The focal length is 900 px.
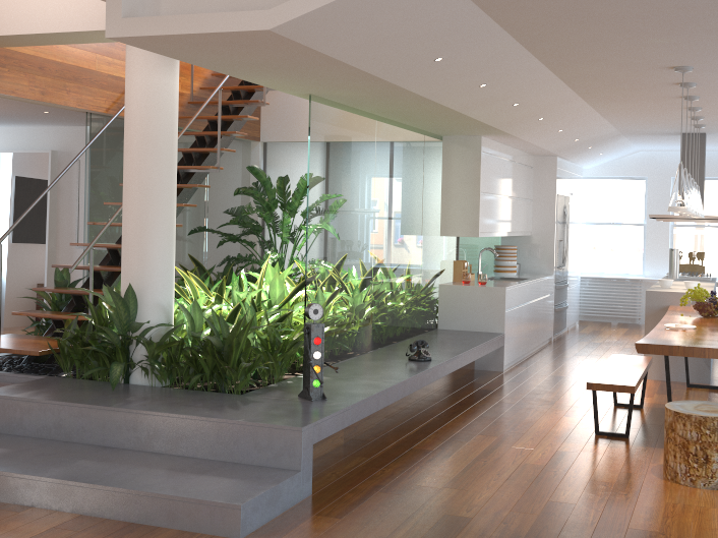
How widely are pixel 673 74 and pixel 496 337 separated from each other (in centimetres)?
303

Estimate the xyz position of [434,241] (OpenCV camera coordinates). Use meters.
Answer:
(0.73, -0.27, 8.69)

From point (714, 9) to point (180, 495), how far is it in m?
3.48

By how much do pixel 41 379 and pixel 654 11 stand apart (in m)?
4.26

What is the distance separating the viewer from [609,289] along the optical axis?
43.1 feet

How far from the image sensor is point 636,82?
671cm

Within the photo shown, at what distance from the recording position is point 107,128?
7.95 m

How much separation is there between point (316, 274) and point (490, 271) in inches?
190

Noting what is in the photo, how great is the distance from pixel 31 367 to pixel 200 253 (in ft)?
10.5

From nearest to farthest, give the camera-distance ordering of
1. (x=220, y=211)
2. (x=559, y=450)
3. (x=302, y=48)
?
(x=302, y=48) < (x=559, y=450) < (x=220, y=211)

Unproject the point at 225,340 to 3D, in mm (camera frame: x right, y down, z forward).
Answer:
(-818, 435, 5643)

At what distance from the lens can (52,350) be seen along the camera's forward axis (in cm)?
597

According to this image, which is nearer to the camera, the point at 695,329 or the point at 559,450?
the point at 559,450

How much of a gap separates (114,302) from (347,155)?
6.67 feet

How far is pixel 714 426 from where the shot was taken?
4.83 m

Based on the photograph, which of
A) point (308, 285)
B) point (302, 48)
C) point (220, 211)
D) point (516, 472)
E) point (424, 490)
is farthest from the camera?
point (220, 211)

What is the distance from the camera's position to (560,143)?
989 centimetres

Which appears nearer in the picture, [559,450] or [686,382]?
[559,450]

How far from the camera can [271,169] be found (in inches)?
404

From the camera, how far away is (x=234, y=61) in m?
4.91

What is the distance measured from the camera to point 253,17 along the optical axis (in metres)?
4.06

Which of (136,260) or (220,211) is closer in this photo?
(136,260)

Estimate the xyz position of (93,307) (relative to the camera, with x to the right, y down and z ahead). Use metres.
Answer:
(-1.71, 0.25, 5.97)
